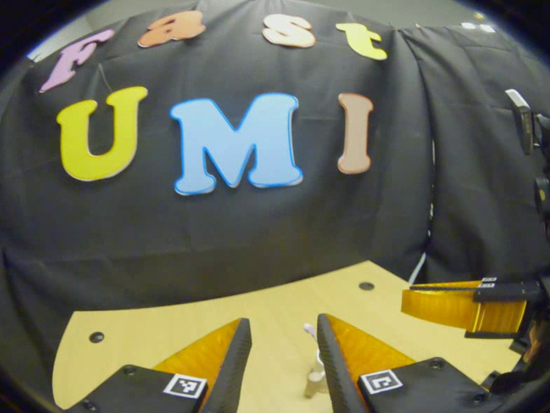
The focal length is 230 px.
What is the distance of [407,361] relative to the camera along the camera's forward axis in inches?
2.44

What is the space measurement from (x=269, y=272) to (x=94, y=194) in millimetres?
552

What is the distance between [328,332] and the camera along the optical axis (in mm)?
104

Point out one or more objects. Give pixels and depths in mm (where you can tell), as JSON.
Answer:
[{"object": "thin white toothbrush", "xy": [309, 330]}, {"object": "light wooden desktop", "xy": [280, 306], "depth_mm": 578}]

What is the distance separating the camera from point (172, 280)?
21.17 inches

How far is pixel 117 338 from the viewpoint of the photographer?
14.74 inches

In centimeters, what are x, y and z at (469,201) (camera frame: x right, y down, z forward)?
(67.8, -4.0, 56.6)

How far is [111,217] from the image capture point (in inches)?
17.78

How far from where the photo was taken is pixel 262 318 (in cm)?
52.1

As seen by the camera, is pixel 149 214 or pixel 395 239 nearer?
pixel 149 214

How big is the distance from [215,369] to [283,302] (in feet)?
1.912

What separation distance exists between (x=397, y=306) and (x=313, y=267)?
1.011 ft

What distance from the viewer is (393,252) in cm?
78.1

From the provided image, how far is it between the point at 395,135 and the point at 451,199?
12.80 inches

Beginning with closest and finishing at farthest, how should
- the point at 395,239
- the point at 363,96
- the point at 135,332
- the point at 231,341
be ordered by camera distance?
the point at 231,341 → the point at 135,332 → the point at 363,96 → the point at 395,239

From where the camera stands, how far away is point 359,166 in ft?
2.157

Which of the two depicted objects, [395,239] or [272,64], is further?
[395,239]

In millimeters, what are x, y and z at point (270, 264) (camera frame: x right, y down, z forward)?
(-13, 191, 635)
